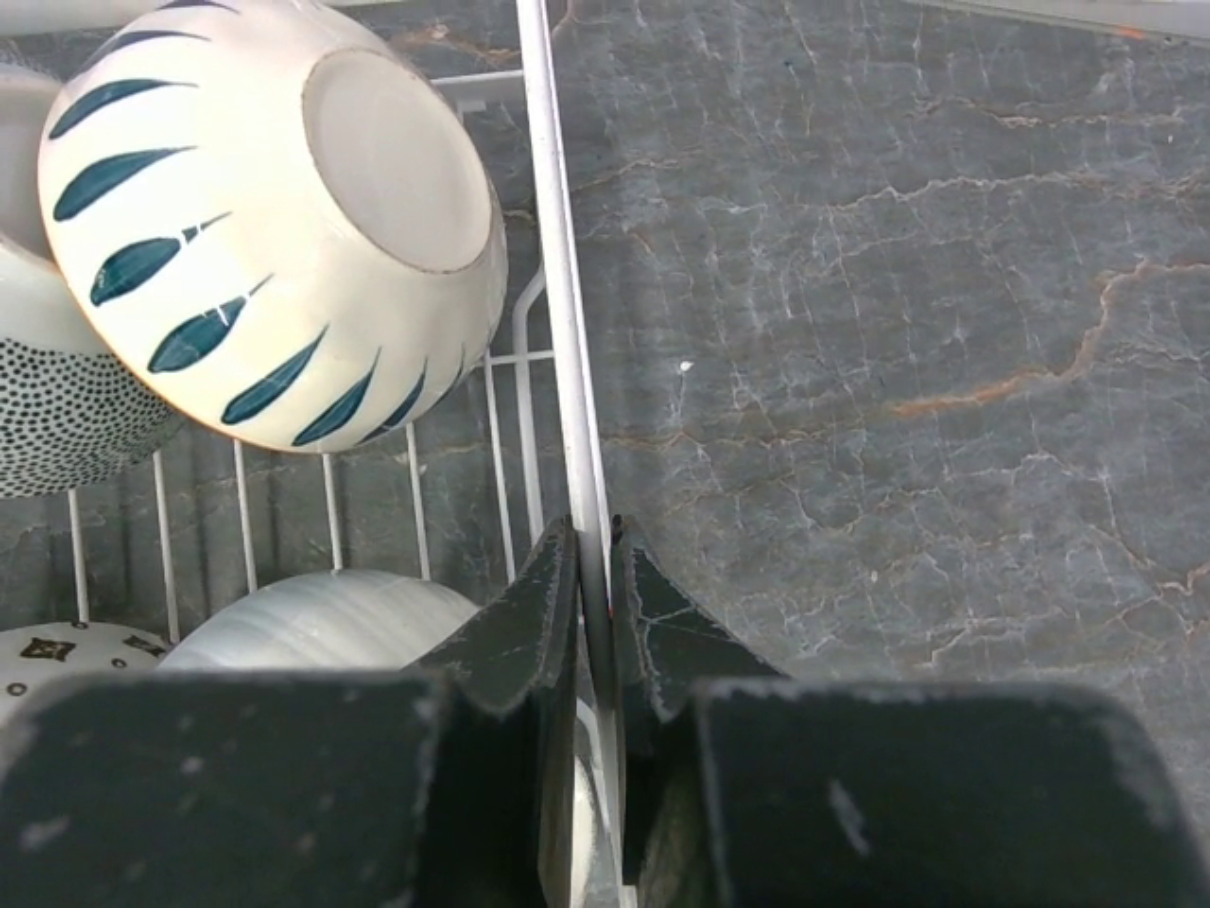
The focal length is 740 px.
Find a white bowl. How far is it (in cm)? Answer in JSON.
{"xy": [275, 226], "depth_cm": 14.4}
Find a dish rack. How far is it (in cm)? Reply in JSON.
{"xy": [505, 93], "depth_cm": 28.1}
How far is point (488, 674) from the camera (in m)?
0.07
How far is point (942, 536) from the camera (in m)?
0.28
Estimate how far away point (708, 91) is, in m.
0.29
